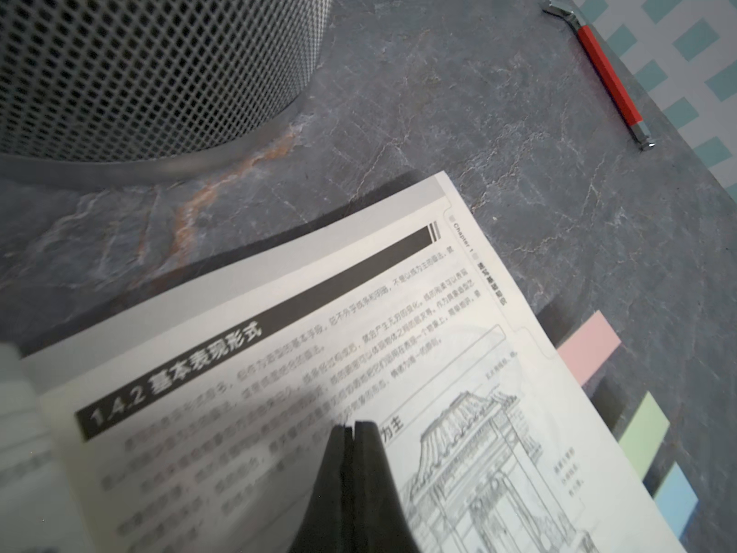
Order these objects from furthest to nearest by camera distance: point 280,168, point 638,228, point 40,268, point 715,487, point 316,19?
point 638,228, point 715,487, point 280,168, point 316,19, point 40,268

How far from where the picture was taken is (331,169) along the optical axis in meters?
0.165

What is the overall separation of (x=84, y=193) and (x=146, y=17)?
7.5 cm

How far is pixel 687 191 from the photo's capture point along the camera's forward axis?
0.326 meters

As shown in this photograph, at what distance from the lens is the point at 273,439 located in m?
0.099

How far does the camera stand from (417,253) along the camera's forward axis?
14.6 centimetres

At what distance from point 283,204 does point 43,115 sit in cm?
8.4

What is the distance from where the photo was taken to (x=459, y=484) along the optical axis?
11.9 cm

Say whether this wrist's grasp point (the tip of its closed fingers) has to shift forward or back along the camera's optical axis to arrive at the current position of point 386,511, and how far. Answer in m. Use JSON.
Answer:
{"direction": "back", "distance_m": 0.030}

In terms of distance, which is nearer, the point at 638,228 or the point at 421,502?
the point at 421,502

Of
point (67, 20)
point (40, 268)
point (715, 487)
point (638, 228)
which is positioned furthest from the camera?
point (638, 228)

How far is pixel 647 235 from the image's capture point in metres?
0.268

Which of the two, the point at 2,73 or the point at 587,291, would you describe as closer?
the point at 2,73

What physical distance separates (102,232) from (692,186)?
490mm

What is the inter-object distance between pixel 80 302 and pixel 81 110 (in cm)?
6.0

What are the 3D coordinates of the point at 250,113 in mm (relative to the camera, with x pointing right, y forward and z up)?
(-49, 125, 64)

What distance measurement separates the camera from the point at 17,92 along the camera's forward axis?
0.251 feet

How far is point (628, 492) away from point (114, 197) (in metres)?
0.250

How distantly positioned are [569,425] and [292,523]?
0.124 m

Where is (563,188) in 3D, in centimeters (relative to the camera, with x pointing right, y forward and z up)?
(14.7, 24.5, 6.3)

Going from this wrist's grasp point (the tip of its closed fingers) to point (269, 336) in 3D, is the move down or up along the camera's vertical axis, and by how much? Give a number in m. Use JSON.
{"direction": "up", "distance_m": 0.028}

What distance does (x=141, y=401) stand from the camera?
0.090m

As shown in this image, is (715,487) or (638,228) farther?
(638,228)

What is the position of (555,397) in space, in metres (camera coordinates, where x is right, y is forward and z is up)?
(0.084, 0.149, -0.051)

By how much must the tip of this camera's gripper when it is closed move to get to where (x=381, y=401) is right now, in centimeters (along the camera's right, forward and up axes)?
(1.1, 1.9, 0.5)

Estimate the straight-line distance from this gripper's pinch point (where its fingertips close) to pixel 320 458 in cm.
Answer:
1.3

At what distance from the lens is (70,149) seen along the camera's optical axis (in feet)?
0.317
